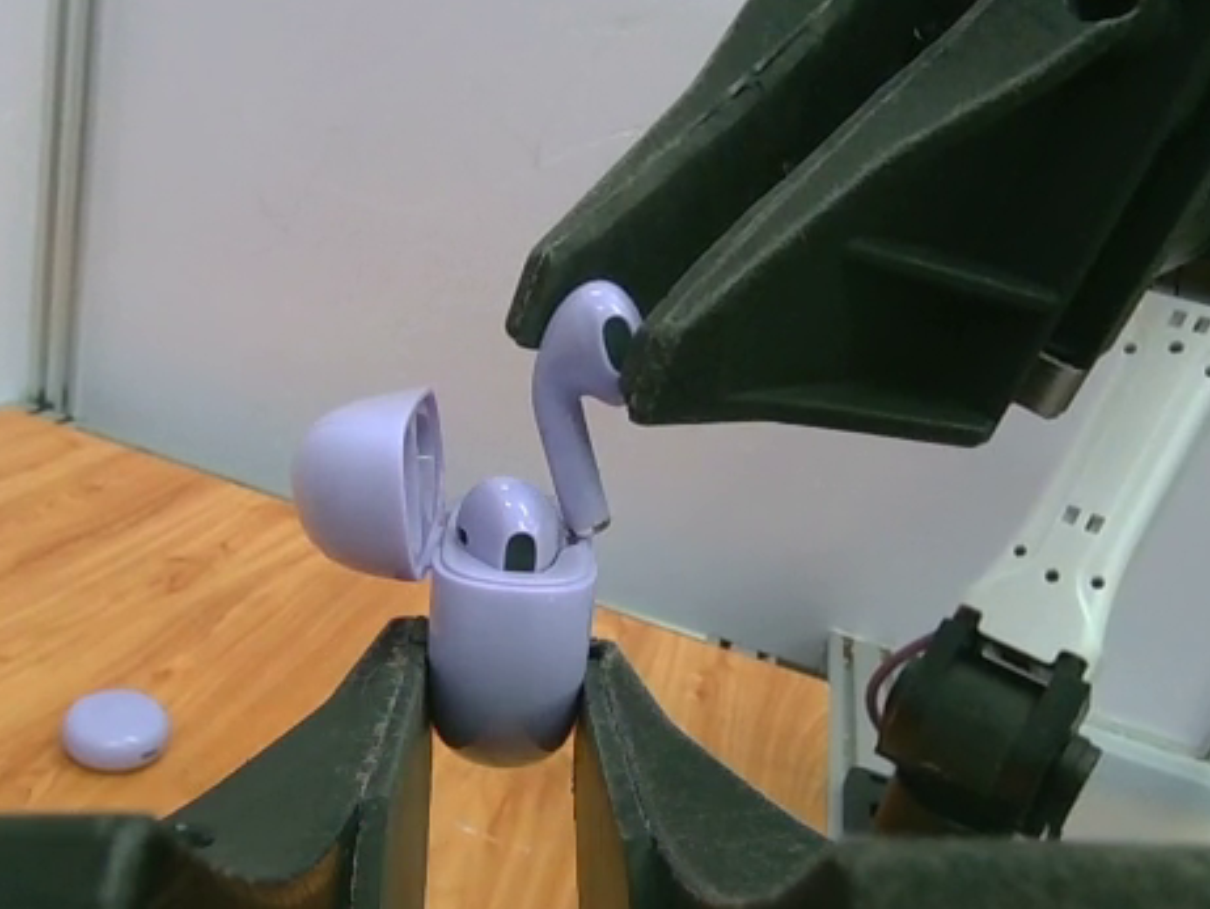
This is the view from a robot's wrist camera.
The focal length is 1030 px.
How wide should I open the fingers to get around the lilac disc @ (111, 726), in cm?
4.6 centimetres.
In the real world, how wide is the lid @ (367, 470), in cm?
1.8 centimetres.
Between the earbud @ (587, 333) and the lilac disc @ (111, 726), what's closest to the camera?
The earbud.
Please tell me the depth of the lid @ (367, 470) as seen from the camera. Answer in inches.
4.7 inches.
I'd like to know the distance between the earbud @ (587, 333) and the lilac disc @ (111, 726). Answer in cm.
42.7 centimetres.
